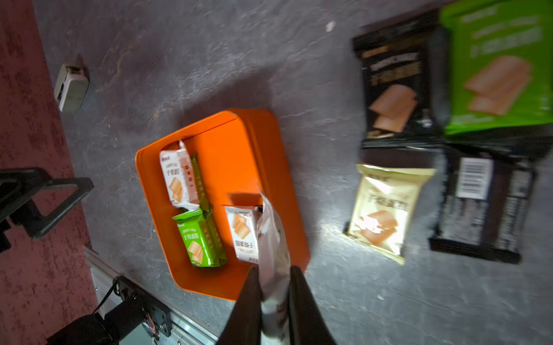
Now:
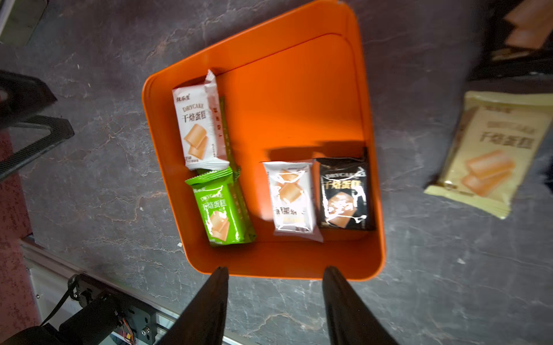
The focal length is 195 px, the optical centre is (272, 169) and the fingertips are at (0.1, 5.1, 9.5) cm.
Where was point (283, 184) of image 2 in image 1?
[236, 224]
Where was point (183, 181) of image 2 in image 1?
[170, 217]
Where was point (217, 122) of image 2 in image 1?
[188, 175]
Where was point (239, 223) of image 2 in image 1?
[210, 251]
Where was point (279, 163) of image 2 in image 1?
[232, 208]
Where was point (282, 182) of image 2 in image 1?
[236, 222]
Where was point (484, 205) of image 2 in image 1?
[384, 253]
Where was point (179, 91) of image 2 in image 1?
[163, 153]
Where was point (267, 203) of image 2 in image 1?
[230, 236]
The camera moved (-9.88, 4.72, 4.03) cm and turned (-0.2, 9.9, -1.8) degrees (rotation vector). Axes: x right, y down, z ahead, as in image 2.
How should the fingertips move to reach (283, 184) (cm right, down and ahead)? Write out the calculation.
Match in image 1: (236, 224)
Lens distortion: small
Without the rotation = (236, 224) rotated by (0.2, -9.9, 1.8) degrees = (198, 224)
Disparity in x = 198 - 283 = -85 px
Pixels from centre = 198 - 272 = -74 px
Depth = (focal length * move right - pixels from centre * move ahead) / disparity = (195 * (-9.88) - (-74) * 4.03) / (-85) = (-1926.6 - (-298.22)) / (-85) = -1628.38 / (-85) = 19.2 cm
Right of the camera = (x - centre x) * depth / focal length = (283 - 272) * 19.2 / 195 = 1.1 cm
Down from the camera = (y - centre y) * depth / focal length = (184 - 169) * 19.2 / 195 = 1.5 cm
From the fingertips = (right, down, depth) - fingertips = (1.1, 1.5, 19.2) - (0.1, 5.1, 9.5) = (1.0, -3.6, 9.7) cm
Between the fingers? no
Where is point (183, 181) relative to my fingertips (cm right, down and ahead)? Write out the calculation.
Match in image 1: (170, 217)
Lens distortion: small
Without the rotation = (170, 217) rotated by (0.2, -9.9, 1.8) degrees = (121, 218)
Disparity in x = 121 - 183 = -62 px
Pixels from centre = 121 - 272 = -151 px
Depth = (focal length * move right - pixels from centre * move ahead) / disparity = (195 * (-9.88) - (-151) * 4.03) / (-62) = (-1926.6 - (-608.53)) / (-62) = -1318.07 / (-62) = 21.3 cm
Right of the camera = (x - centre x) * depth / focal length = (183 - 272) * 21.3 / 195 = -9.7 cm
Down from the camera = (y - centre y) * depth / focal length = (181 - 169) * 21.3 / 195 = 1.3 cm
From the fingertips = (right, down, depth) - fingertips = (-9.7, 1.3, 21.3) - (0.1, 5.1, 9.5) = (-9.8, -3.8, 11.8) cm
Between the fingers? no
